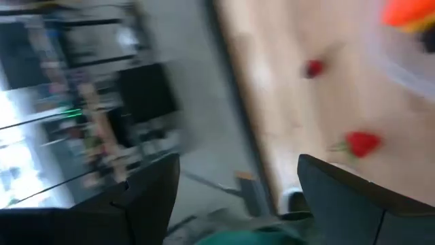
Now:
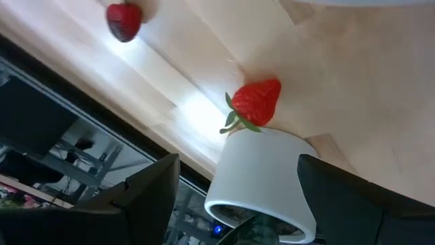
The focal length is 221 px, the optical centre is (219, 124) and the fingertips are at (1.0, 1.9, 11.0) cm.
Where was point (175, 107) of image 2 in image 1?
[300, 127]
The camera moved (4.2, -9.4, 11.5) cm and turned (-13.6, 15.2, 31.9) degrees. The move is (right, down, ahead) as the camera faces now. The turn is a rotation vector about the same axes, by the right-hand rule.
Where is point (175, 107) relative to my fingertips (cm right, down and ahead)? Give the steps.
In image 1: (300, 127)
Lens distortion: small
With the camera's turn undone = (300, 127) rotated by (13.6, -15.2, -31.9) degrees = (218, 50)
Shift in y = 50 - 107 = -57 px
Pixels from centre = 50 - 124 = -74 px
Depth = (focal length * move down - pixels from centre * move ahead) / shift = (221 * (-9.4) - (-74) * 11.5) / (-57) = (-2077.4 - (-851)) / (-57) = -1226.4 / (-57) = 21.5 cm
Right of the camera = (x - centre x) * depth / focal length = (175 - 219) * 21.5 / 221 = -4.3 cm
Down from the camera = (y - centre y) * depth / focal length = (107 - 124) * 21.5 / 221 = -1.7 cm
Offset = (right, down, depth) - fingertips = (-4.3, -1.7, 21.5) - (1.0, 1.9, 11.0) = (-5.3, -3.6, 10.5) cm
If I closed now, would that point be between the fingertips? no
